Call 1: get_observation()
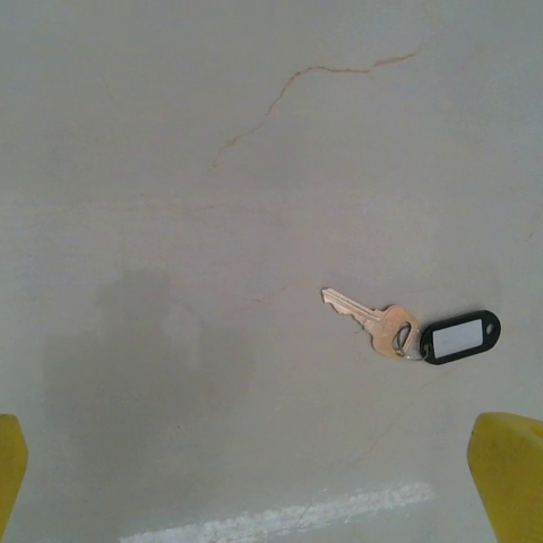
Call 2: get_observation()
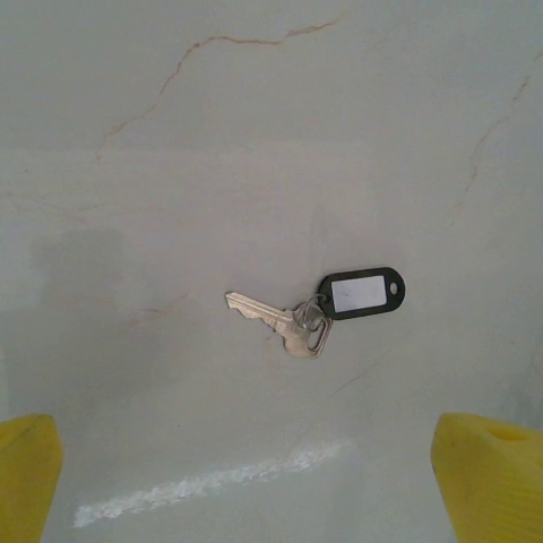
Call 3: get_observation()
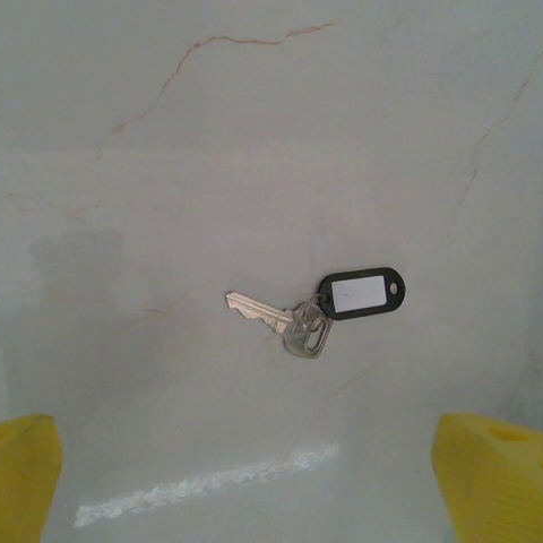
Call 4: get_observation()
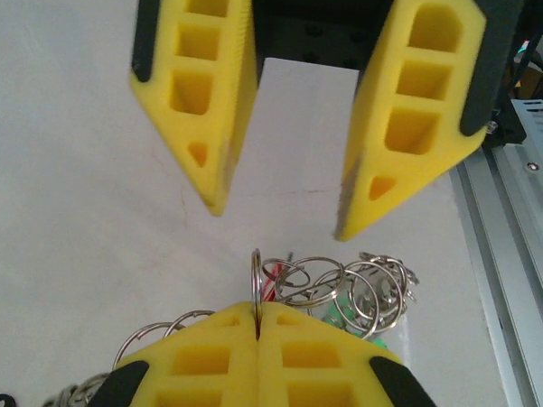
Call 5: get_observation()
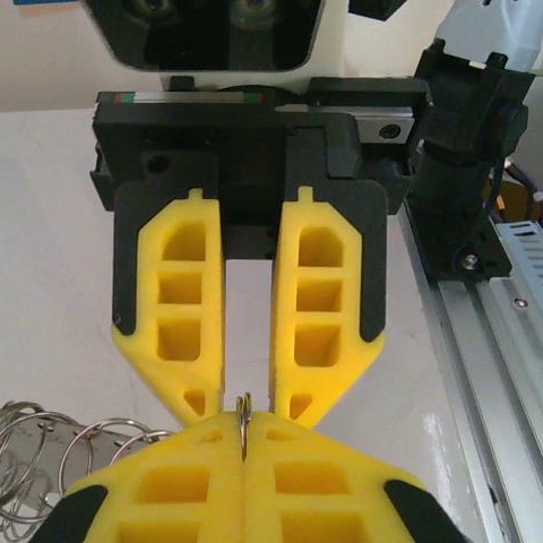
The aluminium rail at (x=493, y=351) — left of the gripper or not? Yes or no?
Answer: no
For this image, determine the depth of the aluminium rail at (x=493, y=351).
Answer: 32.9 centimeters
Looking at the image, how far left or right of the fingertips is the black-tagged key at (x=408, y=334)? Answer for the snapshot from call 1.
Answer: 8.1 centimeters right
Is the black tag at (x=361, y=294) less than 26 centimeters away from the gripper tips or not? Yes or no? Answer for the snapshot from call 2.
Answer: yes
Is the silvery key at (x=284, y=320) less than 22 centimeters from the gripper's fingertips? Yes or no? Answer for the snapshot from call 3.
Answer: yes
